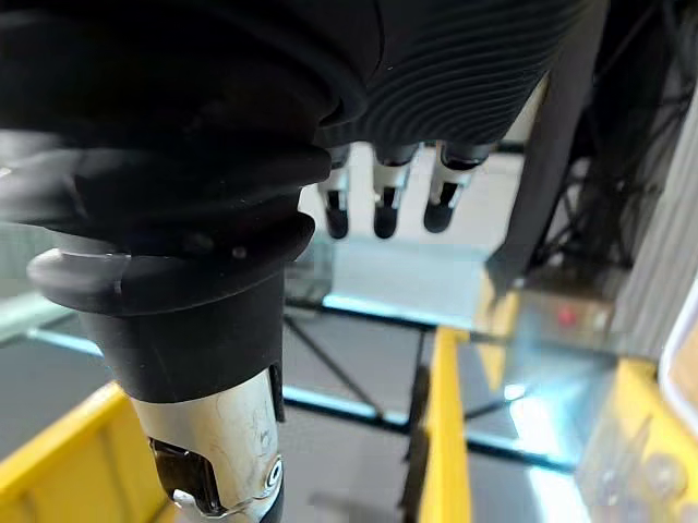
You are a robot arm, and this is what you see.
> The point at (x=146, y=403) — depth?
9.5 centimeters
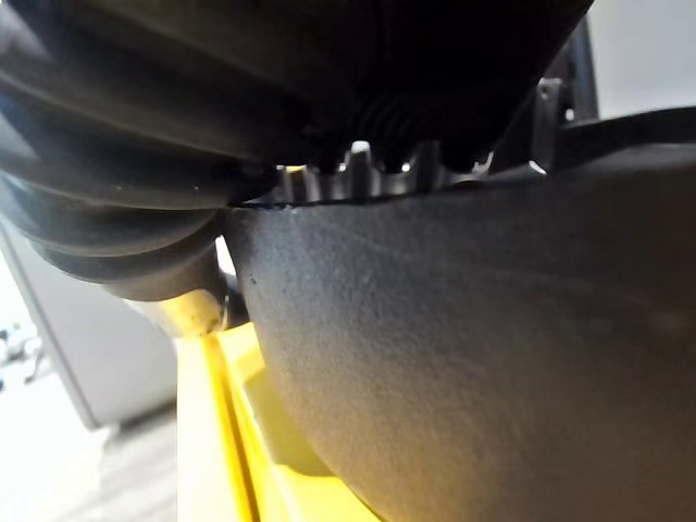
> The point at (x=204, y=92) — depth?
4.6 centimeters
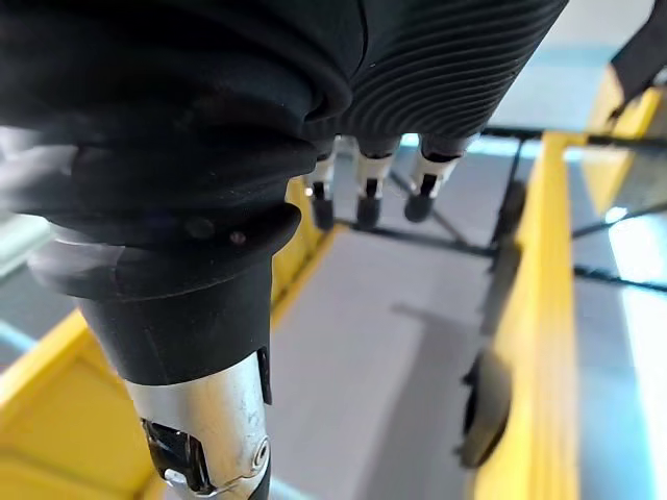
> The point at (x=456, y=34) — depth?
6.8 centimeters
